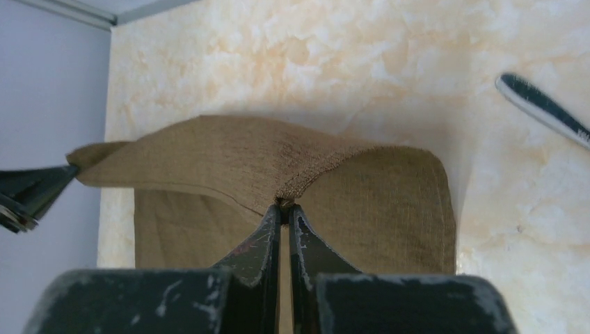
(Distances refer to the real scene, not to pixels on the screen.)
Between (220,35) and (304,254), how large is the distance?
0.350 meters

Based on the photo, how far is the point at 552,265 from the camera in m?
0.175

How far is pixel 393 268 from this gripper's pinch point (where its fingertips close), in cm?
12.3

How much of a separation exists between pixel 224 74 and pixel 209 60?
0.121ft

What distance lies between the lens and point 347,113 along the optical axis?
0.259m

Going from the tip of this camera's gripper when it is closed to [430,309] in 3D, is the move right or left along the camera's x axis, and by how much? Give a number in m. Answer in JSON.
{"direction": "right", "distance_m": 0.018}

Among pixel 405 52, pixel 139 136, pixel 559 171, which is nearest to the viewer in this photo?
pixel 559 171

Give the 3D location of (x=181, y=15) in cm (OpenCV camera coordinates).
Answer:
(-16.0, -21.6, 42.0)

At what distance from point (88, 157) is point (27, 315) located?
1.381ft

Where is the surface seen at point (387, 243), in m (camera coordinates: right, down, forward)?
(0.069, 0.056, 0.227)

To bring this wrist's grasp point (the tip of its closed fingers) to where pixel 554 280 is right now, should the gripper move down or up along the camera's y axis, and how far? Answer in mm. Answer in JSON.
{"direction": "down", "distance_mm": 45}

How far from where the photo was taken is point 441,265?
20.9 cm

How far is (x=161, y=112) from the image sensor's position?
1.477 ft

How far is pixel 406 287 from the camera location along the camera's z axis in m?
0.032

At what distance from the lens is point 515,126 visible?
18.6 centimetres

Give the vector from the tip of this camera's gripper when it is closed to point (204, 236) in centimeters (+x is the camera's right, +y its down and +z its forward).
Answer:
(-11.1, 6.5, 23.3)

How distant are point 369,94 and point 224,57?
19.9cm

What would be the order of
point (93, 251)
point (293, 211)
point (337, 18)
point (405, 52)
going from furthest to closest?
point (93, 251), point (337, 18), point (405, 52), point (293, 211)

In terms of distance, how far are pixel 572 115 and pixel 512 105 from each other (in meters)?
0.029

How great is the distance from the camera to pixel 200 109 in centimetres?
39.1

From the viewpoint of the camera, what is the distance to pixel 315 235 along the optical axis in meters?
0.101

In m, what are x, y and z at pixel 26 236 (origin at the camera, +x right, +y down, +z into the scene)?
(-0.503, 0.127, 0.557)

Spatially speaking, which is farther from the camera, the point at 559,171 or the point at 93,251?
the point at 93,251

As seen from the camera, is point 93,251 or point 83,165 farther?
point 93,251

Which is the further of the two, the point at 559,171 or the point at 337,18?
the point at 337,18

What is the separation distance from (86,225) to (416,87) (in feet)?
2.288

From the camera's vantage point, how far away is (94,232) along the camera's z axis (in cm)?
64.8
